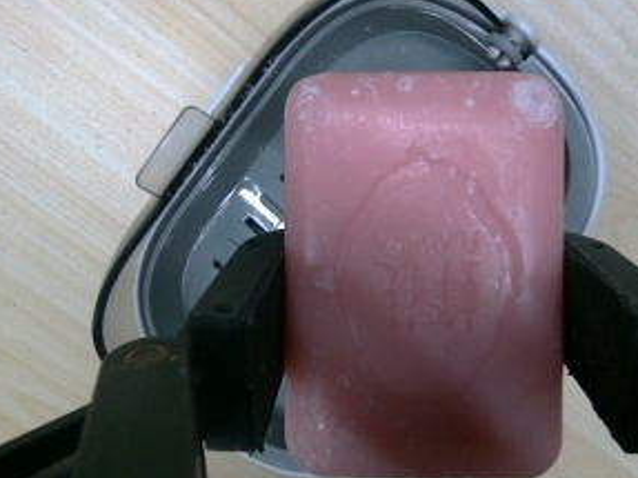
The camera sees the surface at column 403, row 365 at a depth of 3.2 in.
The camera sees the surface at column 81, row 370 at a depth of 7.6 in.
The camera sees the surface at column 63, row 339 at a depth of 7.5 in.
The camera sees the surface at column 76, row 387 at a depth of 7.7 in.
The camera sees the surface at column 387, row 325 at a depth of 3.2 in.
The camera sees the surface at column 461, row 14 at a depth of 5.2 in.
